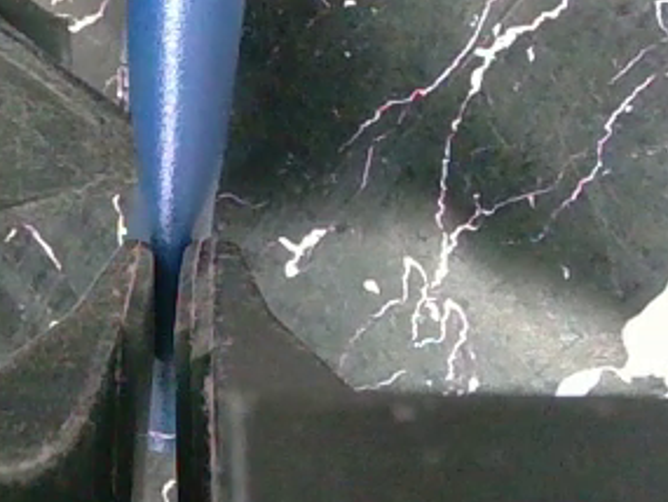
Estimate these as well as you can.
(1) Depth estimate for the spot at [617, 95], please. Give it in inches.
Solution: 7.3 in
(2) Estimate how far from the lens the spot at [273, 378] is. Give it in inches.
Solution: 3.5 in
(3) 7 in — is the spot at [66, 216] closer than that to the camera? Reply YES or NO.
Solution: NO
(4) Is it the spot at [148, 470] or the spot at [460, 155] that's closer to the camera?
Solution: the spot at [460, 155]
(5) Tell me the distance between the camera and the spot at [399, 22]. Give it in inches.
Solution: 7.9 in
